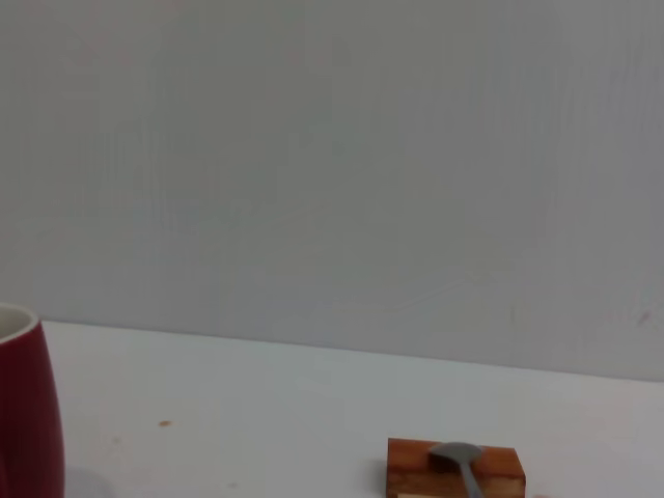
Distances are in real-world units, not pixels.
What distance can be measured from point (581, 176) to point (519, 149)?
0.045 metres

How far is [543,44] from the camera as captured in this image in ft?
1.342

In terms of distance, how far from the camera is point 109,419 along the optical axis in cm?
35.0

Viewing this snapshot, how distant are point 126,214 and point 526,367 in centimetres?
32.7

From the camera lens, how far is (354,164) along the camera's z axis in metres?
0.451

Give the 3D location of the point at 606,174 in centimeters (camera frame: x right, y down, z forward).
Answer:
(17.8, -5.1, 42.3)

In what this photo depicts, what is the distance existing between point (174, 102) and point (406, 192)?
0.182 meters

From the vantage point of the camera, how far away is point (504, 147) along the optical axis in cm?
43.0

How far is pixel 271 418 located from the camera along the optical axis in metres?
0.360

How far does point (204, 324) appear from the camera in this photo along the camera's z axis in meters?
0.506

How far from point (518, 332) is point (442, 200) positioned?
11.1 centimetres

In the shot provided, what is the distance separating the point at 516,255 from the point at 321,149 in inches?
6.23

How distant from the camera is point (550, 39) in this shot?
40.8 cm

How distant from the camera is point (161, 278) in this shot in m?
0.504

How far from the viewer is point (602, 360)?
0.451 metres

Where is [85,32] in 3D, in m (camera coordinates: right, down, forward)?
(-0.185, -0.159, 0.464)

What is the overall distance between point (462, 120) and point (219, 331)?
0.249 m

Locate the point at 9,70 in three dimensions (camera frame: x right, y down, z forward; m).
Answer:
(-0.252, -0.138, 0.485)
